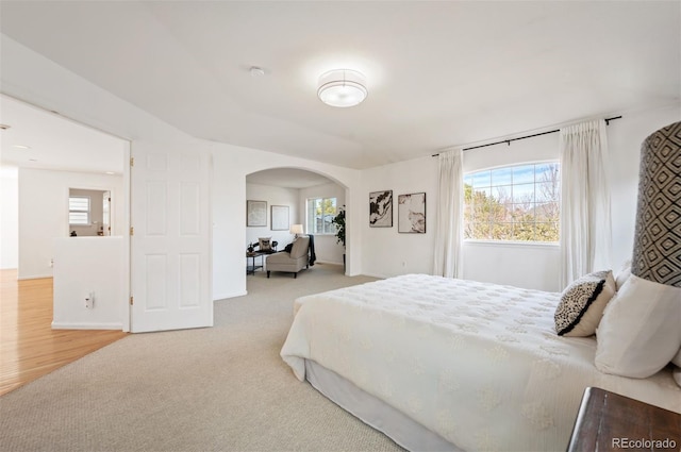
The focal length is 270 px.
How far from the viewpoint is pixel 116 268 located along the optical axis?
3264mm

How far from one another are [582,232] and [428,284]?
2.48 meters

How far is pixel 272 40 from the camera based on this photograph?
6.86ft

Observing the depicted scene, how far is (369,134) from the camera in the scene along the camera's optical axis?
423cm

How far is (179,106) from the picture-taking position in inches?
122

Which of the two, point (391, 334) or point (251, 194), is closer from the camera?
point (391, 334)

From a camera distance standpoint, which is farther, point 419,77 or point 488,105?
point 488,105

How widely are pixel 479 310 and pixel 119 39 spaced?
322 centimetres

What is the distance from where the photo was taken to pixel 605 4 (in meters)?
1.76

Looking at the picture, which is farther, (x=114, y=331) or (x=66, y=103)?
(x=114, y=331)

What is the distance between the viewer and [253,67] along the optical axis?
8.01ft

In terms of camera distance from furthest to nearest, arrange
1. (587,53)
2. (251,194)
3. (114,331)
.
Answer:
(251,194) > (114,331) > (587,53)

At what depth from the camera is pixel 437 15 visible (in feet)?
6.03

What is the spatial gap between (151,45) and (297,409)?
2.87 m

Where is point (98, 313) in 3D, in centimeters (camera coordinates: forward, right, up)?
(324, -286, -103)

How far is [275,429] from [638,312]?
1818mm

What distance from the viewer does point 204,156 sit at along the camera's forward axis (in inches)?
132

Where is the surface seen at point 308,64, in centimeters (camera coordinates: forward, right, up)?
(240, -28, 142)

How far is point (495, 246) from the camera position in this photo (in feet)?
14.5

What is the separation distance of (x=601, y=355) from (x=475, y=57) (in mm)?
2283

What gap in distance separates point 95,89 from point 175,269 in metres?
1.94

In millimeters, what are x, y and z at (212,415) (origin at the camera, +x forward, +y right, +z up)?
(1725, -807, -1192)

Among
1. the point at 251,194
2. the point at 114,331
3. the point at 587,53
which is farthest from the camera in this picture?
the point at 251,194
